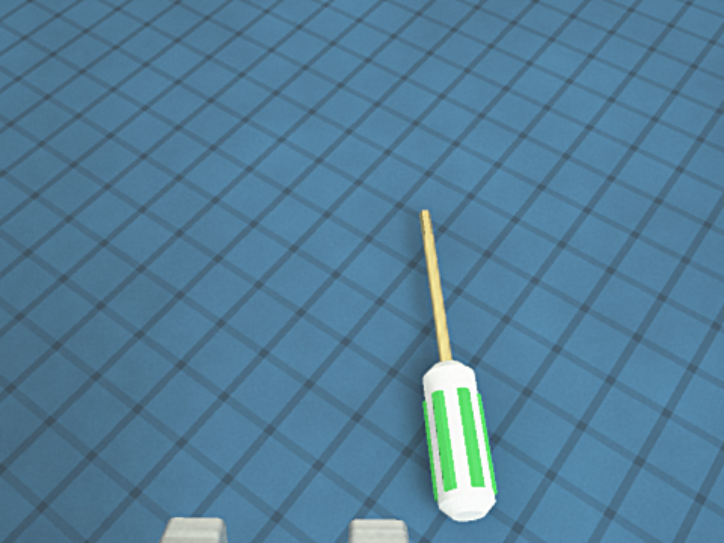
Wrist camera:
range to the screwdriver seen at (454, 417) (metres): 0.205
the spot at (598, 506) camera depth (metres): 0.206
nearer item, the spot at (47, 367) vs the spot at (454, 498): spot at (454, 498)
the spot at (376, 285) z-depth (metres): 0.248
